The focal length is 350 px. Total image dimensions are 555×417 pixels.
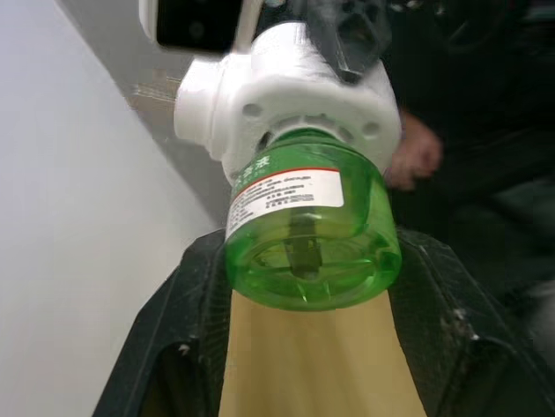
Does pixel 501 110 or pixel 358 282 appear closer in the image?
pixel 358 282

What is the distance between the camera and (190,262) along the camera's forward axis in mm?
75

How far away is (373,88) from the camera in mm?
94

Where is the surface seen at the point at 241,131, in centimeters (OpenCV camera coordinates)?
(-1.0, -2.2, 10.2)

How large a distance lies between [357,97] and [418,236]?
0.039 m

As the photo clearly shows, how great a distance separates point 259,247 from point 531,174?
102.7 centimetres

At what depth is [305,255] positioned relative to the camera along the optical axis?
0.075 meters

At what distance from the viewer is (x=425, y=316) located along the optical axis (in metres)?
0.068

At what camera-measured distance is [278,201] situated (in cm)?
7.8

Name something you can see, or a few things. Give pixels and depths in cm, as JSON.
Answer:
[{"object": "green liquid bottle", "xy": [306, 233], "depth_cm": 7.2}]

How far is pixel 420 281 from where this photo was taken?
0.070 meters

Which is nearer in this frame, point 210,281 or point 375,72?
point 210,281

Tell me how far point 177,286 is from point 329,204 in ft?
0.119

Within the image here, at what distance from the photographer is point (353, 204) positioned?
80mm

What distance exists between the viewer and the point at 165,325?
0.061 m

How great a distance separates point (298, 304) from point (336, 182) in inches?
1.25

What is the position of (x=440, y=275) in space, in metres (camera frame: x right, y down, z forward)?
(0.031, 0.013, 0.066)

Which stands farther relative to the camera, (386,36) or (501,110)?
(501,110)
